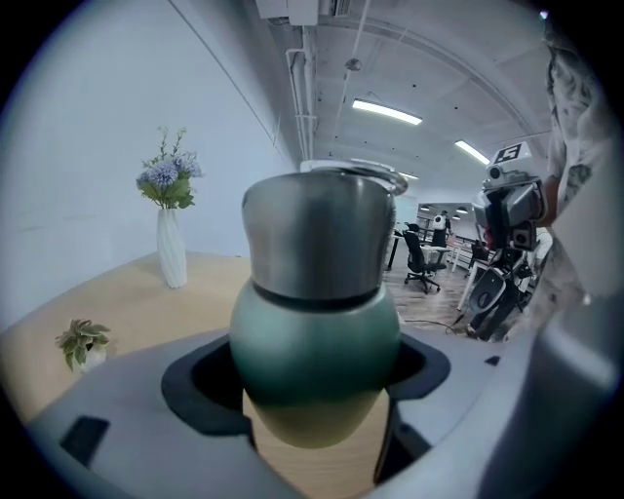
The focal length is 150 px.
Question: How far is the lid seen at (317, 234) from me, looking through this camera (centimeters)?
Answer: 6.2 cm

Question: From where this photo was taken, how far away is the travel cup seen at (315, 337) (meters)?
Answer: 0.061 m

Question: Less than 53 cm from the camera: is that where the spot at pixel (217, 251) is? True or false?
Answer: False

